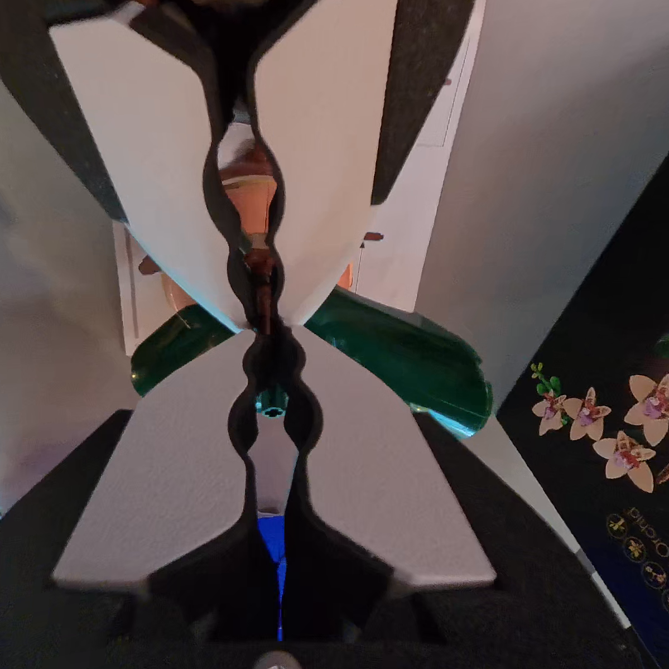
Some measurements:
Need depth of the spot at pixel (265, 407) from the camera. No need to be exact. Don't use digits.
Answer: Fourteen centimetres
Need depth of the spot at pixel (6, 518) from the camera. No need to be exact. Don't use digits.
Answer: Six centimetres
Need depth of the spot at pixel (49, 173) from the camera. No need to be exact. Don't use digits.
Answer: Twenty-one centimetres
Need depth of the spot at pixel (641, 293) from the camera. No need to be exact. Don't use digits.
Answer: Twenty-seven centimetres
